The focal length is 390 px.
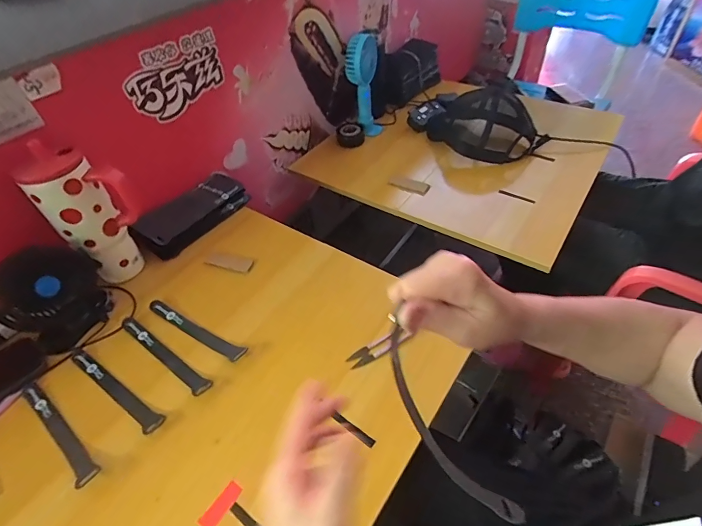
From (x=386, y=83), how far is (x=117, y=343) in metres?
0.872

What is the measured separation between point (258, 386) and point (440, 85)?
1001 millimetres

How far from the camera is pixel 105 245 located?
0.596m

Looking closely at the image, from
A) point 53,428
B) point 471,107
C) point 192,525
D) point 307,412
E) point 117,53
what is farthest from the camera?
point 471,107

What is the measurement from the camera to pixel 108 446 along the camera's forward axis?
468mm

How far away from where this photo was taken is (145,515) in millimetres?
414

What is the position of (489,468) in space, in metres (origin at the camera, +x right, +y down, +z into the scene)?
(0.172, 0.256, 0.487)

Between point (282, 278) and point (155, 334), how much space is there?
8.02 inches

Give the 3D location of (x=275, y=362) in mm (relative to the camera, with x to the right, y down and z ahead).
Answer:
(-103, 137, 536)

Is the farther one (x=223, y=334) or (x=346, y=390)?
(x=223, y=334)

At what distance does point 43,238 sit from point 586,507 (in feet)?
2.630

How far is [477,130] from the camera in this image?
1034 millimetres

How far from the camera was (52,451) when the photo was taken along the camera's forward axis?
1.543 feet

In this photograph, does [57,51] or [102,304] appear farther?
[102,304]

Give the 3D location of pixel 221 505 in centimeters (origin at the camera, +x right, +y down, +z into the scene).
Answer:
(-13.9, 26.0, 41.9)

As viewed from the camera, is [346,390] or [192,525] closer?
[192,525]

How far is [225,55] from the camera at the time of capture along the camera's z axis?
2.320 feet

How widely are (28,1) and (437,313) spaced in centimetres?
59.4

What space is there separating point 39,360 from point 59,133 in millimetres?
327

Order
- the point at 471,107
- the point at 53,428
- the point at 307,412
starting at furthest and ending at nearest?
the point at 471,107 > the point at 53,428 > the point at 307,412

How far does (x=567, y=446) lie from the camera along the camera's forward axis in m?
0.758

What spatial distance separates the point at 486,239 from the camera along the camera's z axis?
2.701 feet

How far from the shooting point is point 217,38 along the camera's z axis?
68.2 cm
